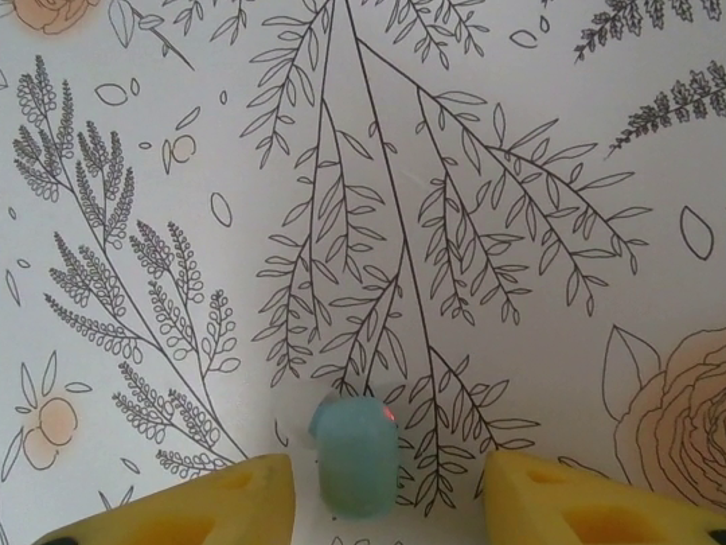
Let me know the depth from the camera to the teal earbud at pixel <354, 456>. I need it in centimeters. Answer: 8.9 centimeters
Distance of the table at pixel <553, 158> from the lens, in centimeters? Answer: 9.4 centimeters
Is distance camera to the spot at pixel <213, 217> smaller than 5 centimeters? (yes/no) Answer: No
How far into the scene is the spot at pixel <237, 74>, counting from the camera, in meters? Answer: 0.113 meters
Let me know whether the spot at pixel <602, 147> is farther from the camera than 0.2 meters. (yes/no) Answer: No
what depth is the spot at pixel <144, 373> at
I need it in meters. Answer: 0.115 meters
